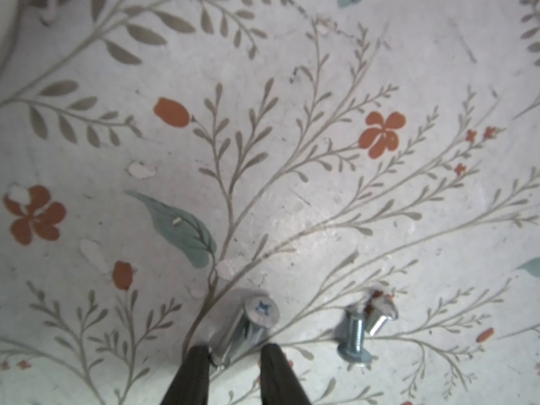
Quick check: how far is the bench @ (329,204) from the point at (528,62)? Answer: Looks like 71 mm.
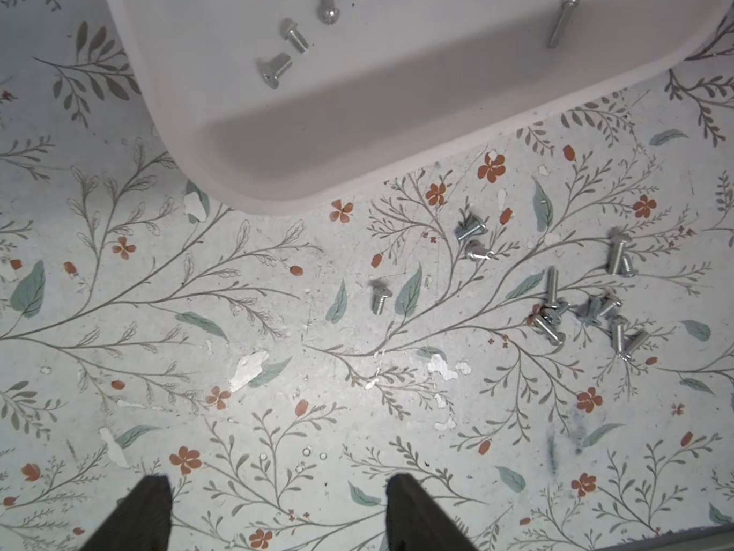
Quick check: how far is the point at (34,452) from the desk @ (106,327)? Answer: Looks like 93 mm.
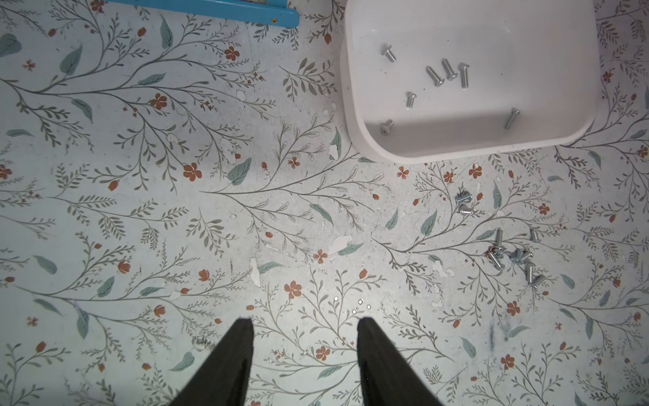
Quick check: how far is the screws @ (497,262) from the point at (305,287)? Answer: Looks like 233 mm.
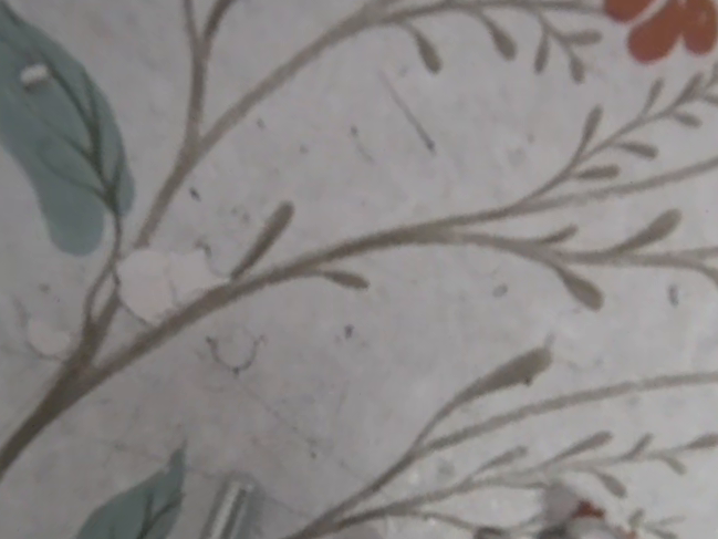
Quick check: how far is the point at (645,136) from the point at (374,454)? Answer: Looks like 44 mm.
